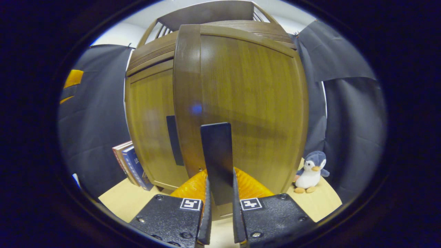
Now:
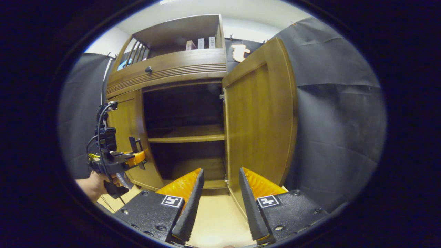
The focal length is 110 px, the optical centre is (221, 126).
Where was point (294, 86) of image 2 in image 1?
moved
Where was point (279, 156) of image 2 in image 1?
moved
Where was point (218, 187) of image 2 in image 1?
hidden
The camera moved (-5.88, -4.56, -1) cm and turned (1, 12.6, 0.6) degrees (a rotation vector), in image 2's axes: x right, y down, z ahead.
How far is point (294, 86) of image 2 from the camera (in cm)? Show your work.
Same point in image 1: it moved, so can't triangulate
Depth by eye ≈ 8.8 cm
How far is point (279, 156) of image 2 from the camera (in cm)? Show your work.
Same point in image 1: it moved, so can't triangulate
Depth by eye ≈ 11.8 cm
